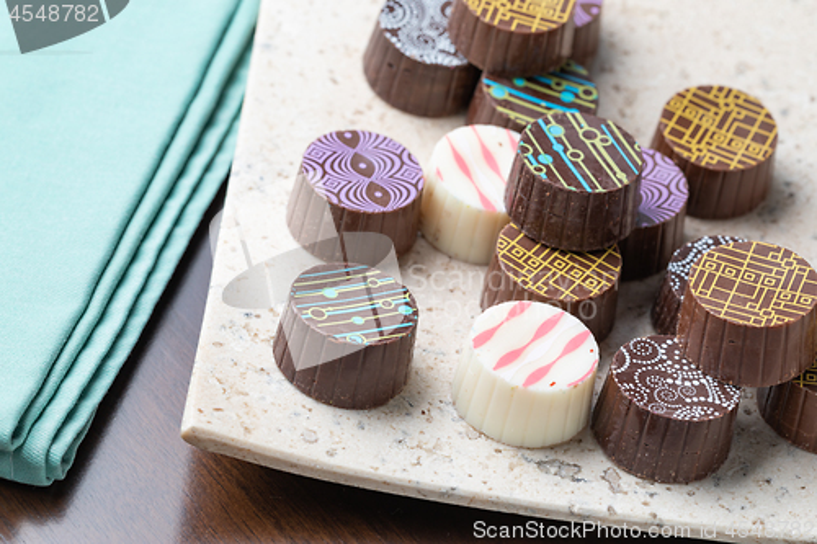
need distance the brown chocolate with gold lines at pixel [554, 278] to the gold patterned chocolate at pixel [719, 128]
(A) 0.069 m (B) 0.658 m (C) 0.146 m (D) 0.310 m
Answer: A
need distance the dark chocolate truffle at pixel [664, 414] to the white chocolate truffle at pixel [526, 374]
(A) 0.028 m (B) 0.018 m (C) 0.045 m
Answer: A
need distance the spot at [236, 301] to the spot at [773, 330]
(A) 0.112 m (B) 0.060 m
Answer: A
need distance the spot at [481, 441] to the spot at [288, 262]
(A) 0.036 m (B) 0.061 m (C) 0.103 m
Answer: B
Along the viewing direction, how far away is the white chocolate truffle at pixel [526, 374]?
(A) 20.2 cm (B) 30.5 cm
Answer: B
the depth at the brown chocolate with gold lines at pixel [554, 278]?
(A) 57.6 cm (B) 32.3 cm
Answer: B
